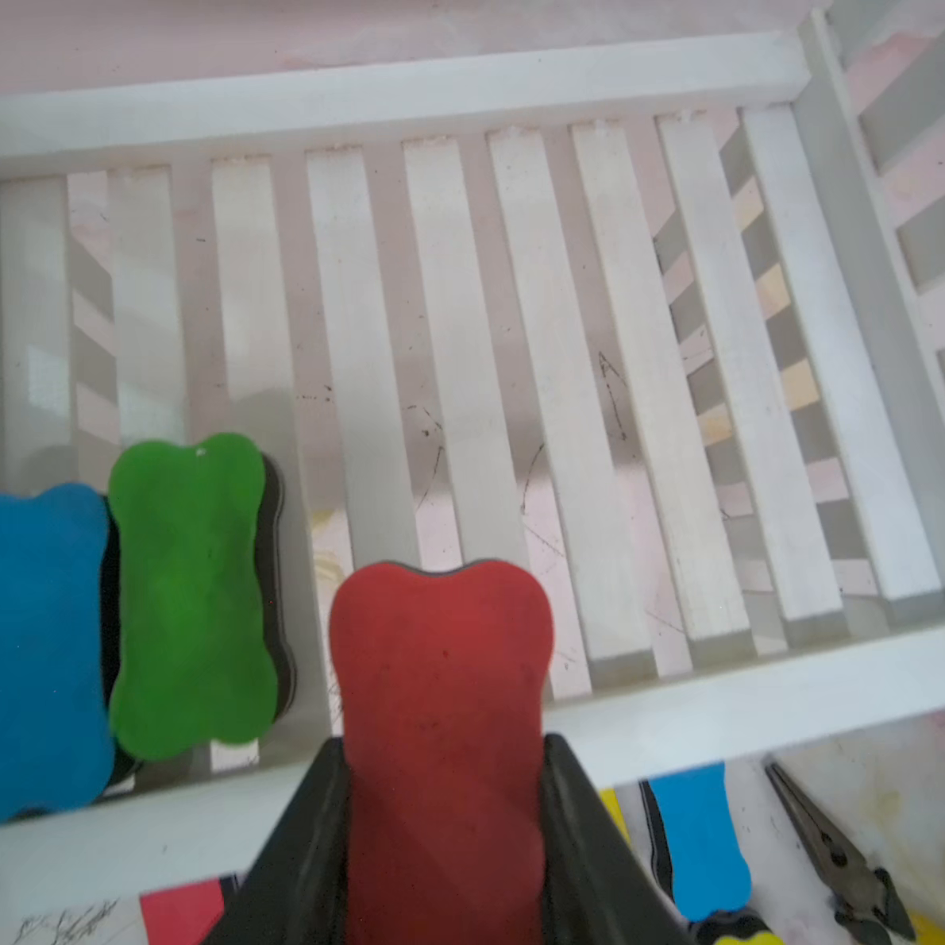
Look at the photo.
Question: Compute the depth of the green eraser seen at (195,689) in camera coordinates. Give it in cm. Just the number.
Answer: 12.5

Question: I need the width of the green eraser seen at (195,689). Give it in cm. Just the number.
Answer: 3.5

